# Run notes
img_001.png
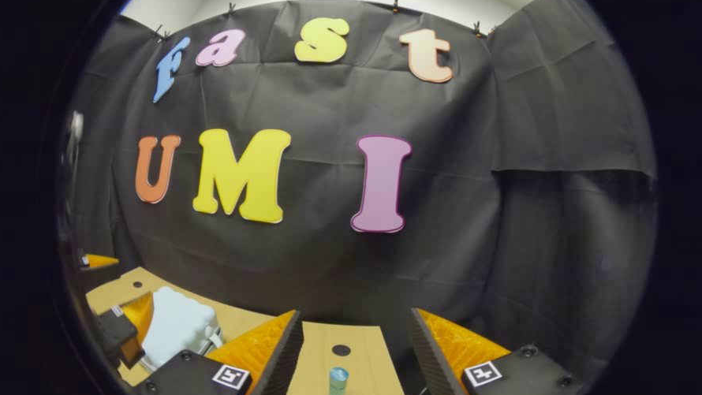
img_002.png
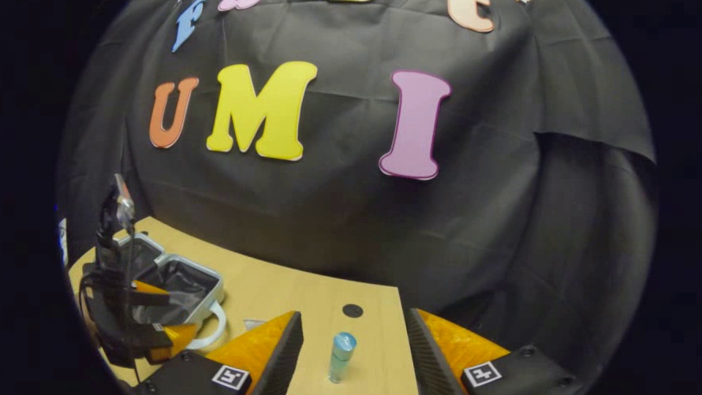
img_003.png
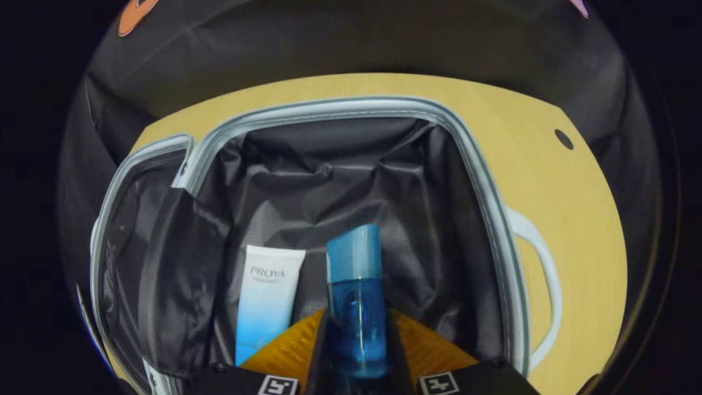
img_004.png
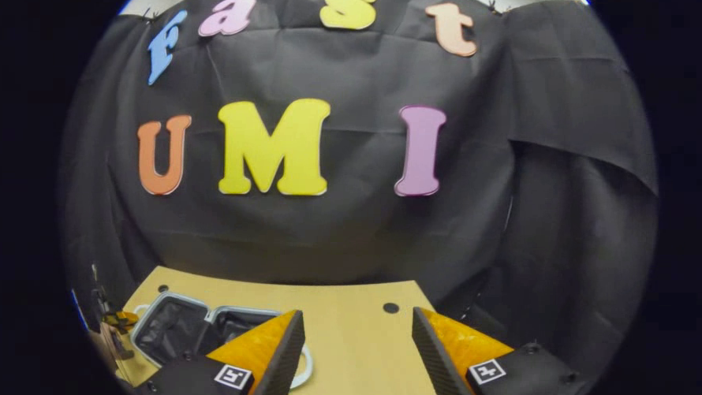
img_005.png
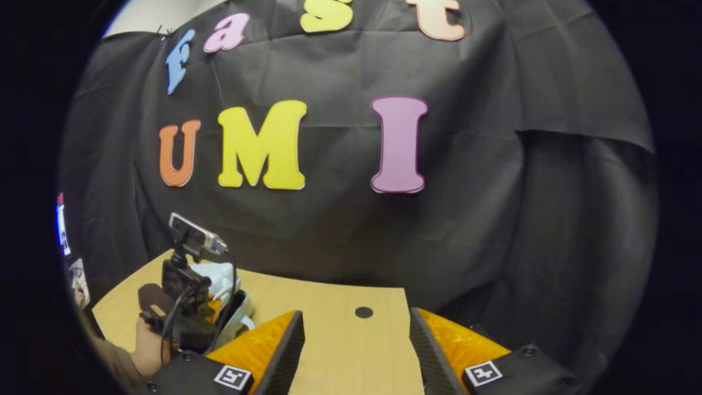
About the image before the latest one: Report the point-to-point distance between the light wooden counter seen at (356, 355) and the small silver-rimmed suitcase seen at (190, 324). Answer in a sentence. Going straight from the light wooden counter seen at (356, 355) to the small silver-rimmed suitcase seen at (190, 324) covers 0.477 m.
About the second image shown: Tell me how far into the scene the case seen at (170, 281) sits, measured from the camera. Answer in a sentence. The range from the camera to the case seen at (170, 281) is 0.535 m.
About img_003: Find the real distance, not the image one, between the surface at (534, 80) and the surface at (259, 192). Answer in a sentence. The segment joining the surface at (534, 80) and the surface at (259, 192) has a length of 0.696 m.
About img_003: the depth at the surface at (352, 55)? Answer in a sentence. From the lens, the surface at (352, 55) is about 0.469 m away.
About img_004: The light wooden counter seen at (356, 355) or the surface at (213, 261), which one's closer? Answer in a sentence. Of the two, the surface at (213, 261) and the light wooden counter seen at (356, 355), the one nearest the camera is the light wooden counter seen at (356, 355).
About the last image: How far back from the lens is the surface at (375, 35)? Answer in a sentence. The z-distance from the camera to the surface at (375, 35) is 0.715 m.
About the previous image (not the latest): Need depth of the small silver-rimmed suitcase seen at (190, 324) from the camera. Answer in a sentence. The depth of the small silver-rimmed suitcase seen at (190, 324) is 0.538 m.
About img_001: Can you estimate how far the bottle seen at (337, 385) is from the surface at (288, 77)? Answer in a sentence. The real-world distance between the surface at (288, 77) and the bottle seen at (337, 385) is approximately 1.030 m.
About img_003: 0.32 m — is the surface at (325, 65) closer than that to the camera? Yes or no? no
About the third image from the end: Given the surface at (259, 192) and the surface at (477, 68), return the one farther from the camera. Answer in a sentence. In terms of distance to the camera, between the surface at (259, 192) and the surface at (477, 68) the larger belongs to the surface at (477, 68).
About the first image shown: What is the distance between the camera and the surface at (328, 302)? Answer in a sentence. The surface at (328, 302) sits 0.819 m from the camera.
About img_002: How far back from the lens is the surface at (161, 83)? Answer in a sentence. Measured from the camera, the surface at (161, 83) is 0.772 m away.
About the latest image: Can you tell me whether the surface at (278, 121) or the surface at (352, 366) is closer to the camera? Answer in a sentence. The surface at (278, 121) and the surface at (352, 366) differ in depth, and the closer of them is the surface at (352, 366).
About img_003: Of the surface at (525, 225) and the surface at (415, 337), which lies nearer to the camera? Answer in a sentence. Of the two, the surface at (525, 225) and the surface at (415, 337), the one nearest the camera is the surface at (415, 337).
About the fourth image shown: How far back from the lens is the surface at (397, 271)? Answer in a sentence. The photo places the surface at (397, 271) at a depth of 0.906 m.
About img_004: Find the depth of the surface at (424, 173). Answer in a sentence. The surface at (424, 173) is at a depth of 0.818 m.
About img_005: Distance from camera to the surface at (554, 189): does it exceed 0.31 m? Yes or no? yes
